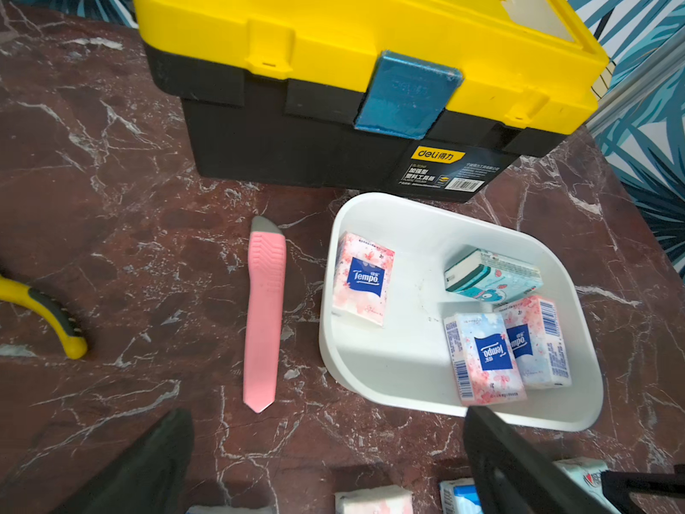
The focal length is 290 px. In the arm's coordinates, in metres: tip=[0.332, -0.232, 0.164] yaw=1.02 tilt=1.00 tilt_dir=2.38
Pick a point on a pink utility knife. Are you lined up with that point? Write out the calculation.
Pink utility knife: pixel (265, 312)
Going straight down, the gripper lands at: (268, 420)
Gap right in the picture ≈ -0.012 m
Gap up in the picture ≈ 0.076 m
Picture right, in the arm's axes = (cos(yaw), sin(yaw)) = (cos(1.02), sin(1.02)) = (0.523, 0.852)
Picture up, in the arm's axes = (-sin(yaw), cos(yaw)) = (-0.852, 0.523)
Move = gap right × picture right + gap up × picture up = -0.012 × (0.523, 0.852) + 0.076 × (-0.852, 0.523) = (-0.071, 0.030) m
New position = tip + move = (0.332, -0.232) + (-0.071, 0.030) = (0.261, -0.202) m
Distance to move = √((-0.071)² + 0.030²) = 0.077 m
Lined up (within 0.02 m)? 0.077 ≥ 0.02, so no
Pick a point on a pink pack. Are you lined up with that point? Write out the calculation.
Pink pack: pixel (363, 278)
Going straight down, the gripper lands at: (268, 420)
Gap right in the picture ≈ 0.070 m
Gap up in the picture ≈ 0.105 m
Picture right, in the arm's axes = (cos(yaw), sin(yaw)) = (cos(1.02), sin(1.02)) = (0.523, 0.852)
Picture up, in the arm's axes = (-sin(yaw), cos(yaw)) = (-0.852, 0.523)
Move = gap right × picture right + gap up × picture up = 0.070 × (0.523, 0.852) + 0.105 × (-0.852, 0.523) = (-0.053, 0.115) m
New position = tip + move = (0.332, -0.232) + (-0.053, 0.115) = (0.279, -0.117) m
Distance to move = √((-0.053)² + 0.115²) = 0.127 m
Lined up (within 0.02 m)? 0.127 ≥ 0.02, so no
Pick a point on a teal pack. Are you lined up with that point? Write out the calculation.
Teal pack: pixel (491, 278)
Going straight down, the gripper lands at: (268, 420)
Gap right in the picture ≈ 0.195 m
Gap up in the picture ≈ 0.113 m
Picture right, in the arm's axes = (cos(yaw), sin(yaw)) = (cos(1.02), sin(1.02)) = (0.523, 0.852)
Picture up, in the arm's axes = (-sin(yaw), cos(yaw)) = (-0.852, 0.523)
Move = gap right × picture right + gap up × picture up = 0.195 × (0.523, 0.852) + 0.113 × (-0.852, 0.523) = (0.006, 0.225) m
New position = tip + move = (0.332, -0.232) + (0.006, 0.225) = (0.338, -0.007) m
Distance to move = √(0.006² + 0.225²) = 0.225 m
Lined up (within 0.02 m)? 0.225 ≥ 0.02, so no
